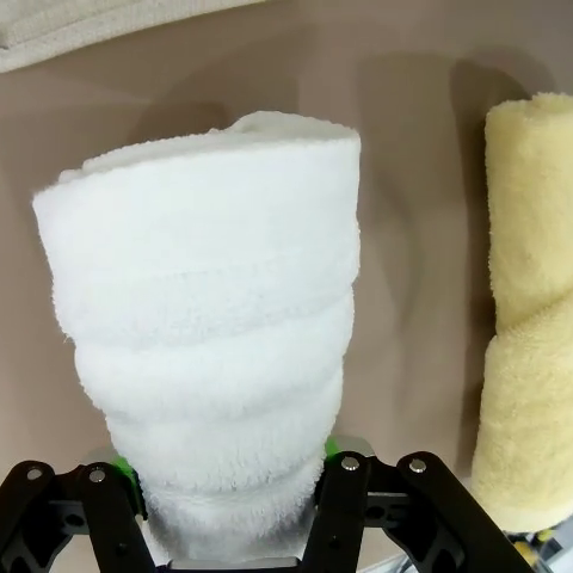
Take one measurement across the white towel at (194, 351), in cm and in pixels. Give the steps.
Real span: about 6.4 cm
Edges: (78, 376), (352, 318)
Apparent span = sqrt((352 - 78)^2 + (376 - 318)^2) = 280 px
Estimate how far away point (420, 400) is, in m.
0.199
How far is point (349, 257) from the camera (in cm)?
8.9
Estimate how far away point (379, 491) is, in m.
0.098
